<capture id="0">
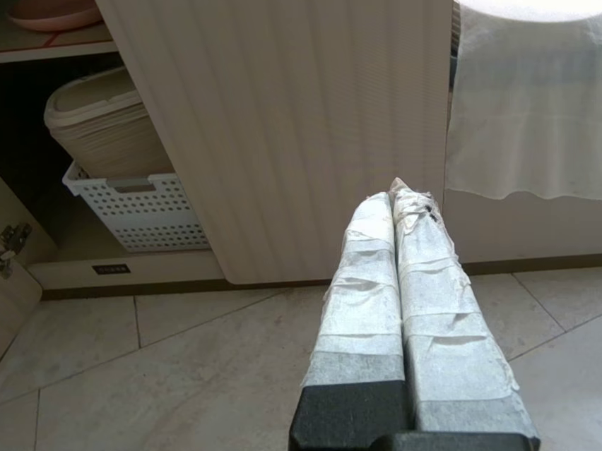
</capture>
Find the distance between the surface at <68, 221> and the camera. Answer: About 107.3 centimeters.
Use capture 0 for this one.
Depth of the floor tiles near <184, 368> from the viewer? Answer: About 85.2 centimeters.
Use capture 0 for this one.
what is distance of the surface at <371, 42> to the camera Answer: About 54.6 centimeters.
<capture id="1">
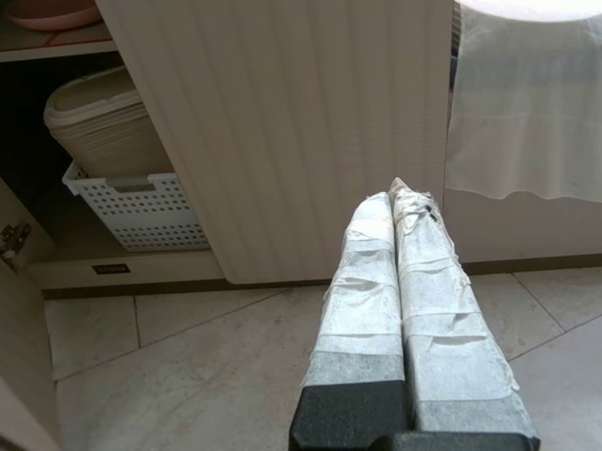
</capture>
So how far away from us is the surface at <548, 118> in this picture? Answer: About 59.4 centimeters.
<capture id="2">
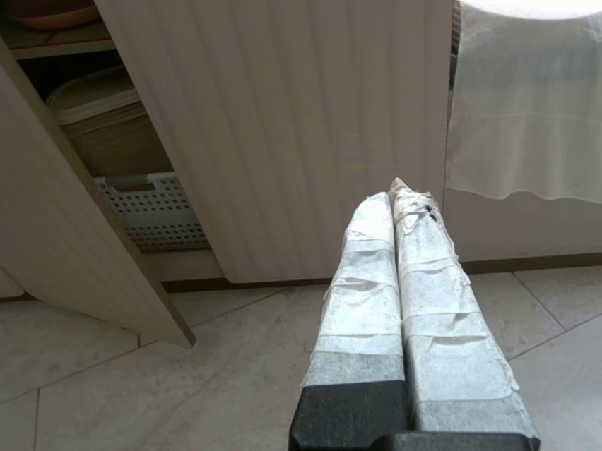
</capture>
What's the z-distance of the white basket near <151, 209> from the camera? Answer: About 88.7 centimeters.
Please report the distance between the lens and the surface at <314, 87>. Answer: About 59.4 centimeters.
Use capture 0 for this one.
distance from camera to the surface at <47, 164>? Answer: About 121.4 centimeters.
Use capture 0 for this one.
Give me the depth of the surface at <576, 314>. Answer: About 75.3 centimeters.
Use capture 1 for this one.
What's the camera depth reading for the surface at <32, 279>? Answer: About 96.3 centimeters.
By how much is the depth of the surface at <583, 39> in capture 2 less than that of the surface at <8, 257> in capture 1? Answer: 37.4 centimeters.
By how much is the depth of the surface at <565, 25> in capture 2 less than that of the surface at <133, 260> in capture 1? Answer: 39.3 centimeters.
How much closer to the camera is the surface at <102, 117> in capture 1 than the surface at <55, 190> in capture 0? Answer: 38.3 centimeters.
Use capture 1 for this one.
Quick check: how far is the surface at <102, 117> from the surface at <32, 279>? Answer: About 39.7 centimeters.
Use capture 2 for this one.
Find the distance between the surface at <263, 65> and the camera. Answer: About 58.0 centimeters.
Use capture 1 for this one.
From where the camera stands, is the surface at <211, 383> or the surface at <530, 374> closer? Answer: The surface at <530, 374>.
